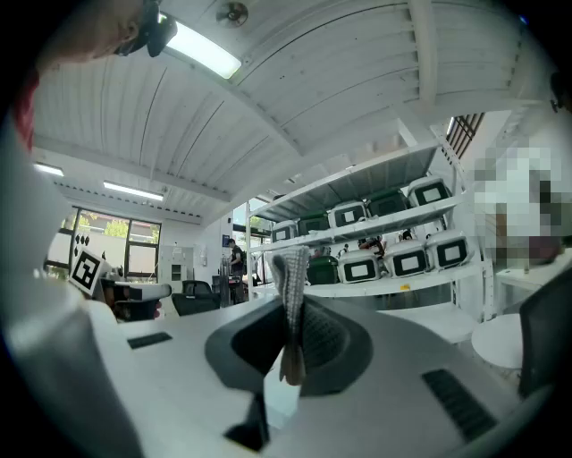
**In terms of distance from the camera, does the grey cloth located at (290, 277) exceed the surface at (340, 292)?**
No

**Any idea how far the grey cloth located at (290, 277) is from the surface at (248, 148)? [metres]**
2.281 metres

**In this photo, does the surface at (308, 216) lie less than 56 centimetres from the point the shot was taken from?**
No

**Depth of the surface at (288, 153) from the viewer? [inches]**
81.5 inches

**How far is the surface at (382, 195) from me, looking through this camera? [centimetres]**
89.7 centimetres

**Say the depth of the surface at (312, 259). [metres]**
1.255 metres

